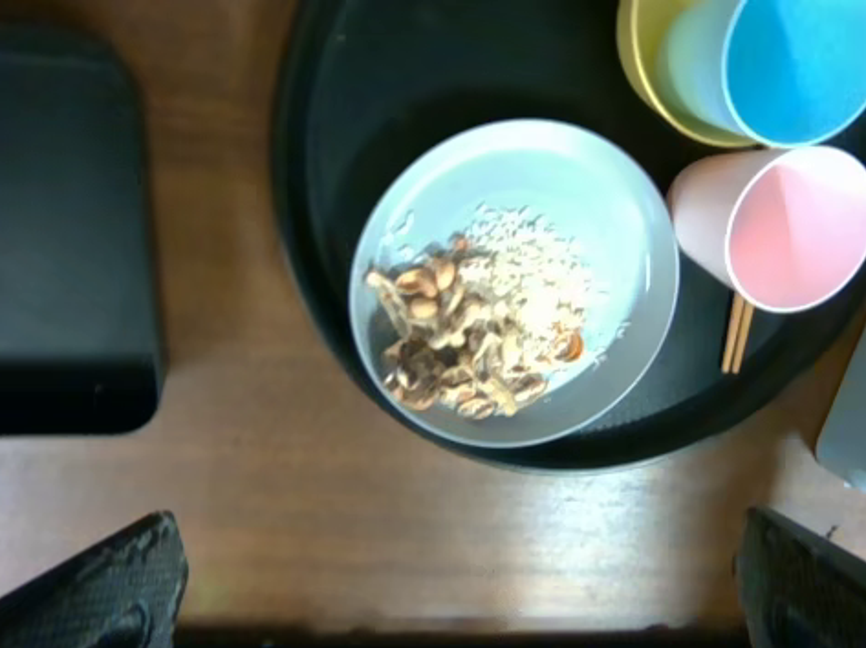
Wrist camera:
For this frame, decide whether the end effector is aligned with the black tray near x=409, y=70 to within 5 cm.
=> Nope.
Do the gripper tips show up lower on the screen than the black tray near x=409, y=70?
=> Yep.
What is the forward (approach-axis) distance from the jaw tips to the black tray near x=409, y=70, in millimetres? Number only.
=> 254
